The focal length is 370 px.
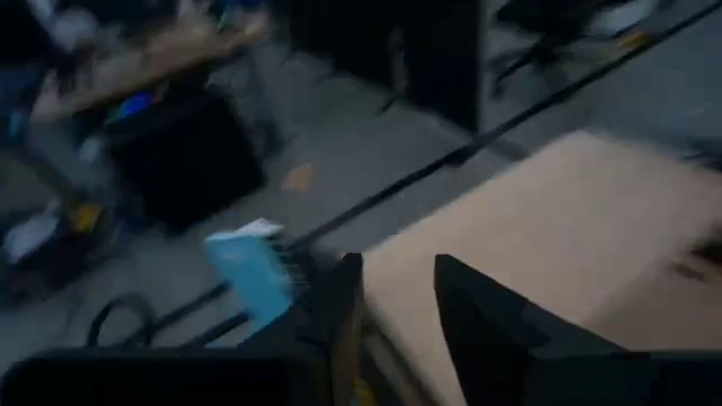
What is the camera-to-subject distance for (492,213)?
436 mm

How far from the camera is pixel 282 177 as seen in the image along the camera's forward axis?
90.24 inches

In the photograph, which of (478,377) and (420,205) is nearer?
(478,377)

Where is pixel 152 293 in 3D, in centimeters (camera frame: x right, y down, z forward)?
(-99.4, 41.4, 171.2)

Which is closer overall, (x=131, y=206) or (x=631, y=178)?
(x=631, y=178)

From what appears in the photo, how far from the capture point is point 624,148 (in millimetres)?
479

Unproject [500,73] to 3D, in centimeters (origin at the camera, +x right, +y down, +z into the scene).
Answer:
(101.9, -98.6, 270.4)

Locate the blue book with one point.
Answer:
[254,271]

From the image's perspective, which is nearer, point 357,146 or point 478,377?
point 478,377

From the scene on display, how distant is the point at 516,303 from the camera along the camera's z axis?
73 mm

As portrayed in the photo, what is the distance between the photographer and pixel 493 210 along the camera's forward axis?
0.438 metres

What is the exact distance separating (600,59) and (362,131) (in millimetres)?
1876

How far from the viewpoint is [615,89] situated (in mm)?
2363

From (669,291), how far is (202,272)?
176.5 cm

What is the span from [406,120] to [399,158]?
451 millimetres

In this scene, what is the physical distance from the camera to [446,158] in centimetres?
214.8

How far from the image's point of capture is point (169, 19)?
222.3 cm

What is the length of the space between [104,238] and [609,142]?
2.368m
